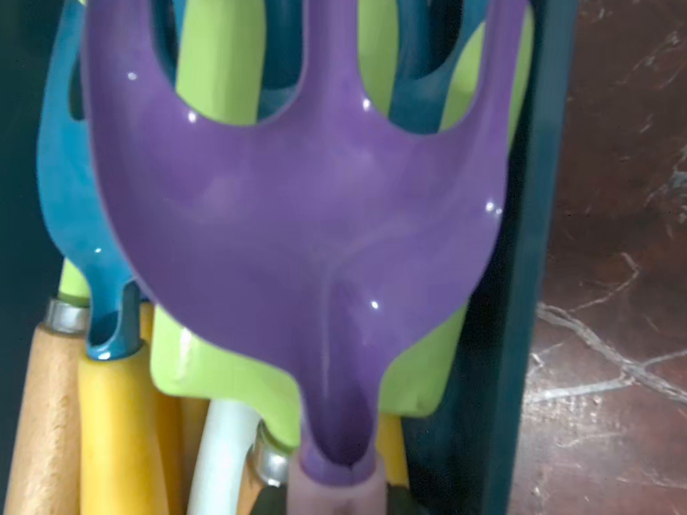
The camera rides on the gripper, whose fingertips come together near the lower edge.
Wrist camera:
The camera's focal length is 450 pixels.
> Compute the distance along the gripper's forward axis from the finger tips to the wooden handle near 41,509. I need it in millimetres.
29 mm
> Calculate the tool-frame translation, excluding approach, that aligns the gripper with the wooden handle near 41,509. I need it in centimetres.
left by 9.1 cm / down by 4.3 cm
